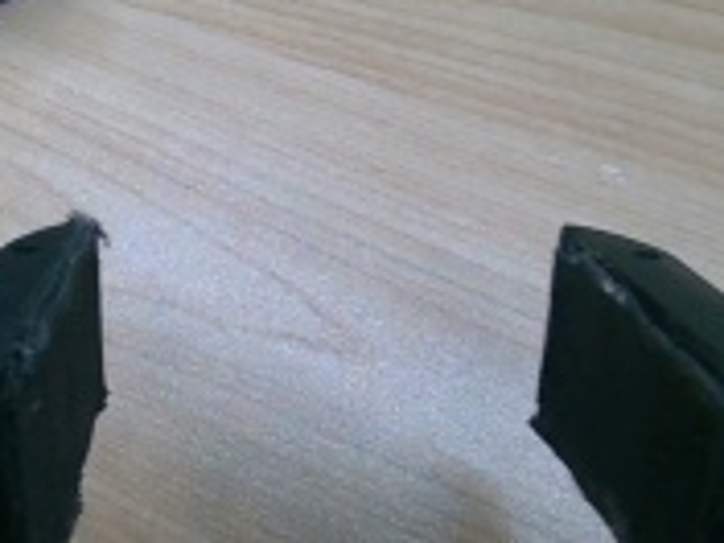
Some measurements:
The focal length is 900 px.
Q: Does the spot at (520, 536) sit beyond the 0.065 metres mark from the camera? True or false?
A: true
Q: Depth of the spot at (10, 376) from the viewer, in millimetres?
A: 66 millimetres
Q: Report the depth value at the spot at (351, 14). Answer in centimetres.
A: 16.9 centimetres
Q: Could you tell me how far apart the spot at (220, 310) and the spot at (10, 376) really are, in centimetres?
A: 6.9 centimetres
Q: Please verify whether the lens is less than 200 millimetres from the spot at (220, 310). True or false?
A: true
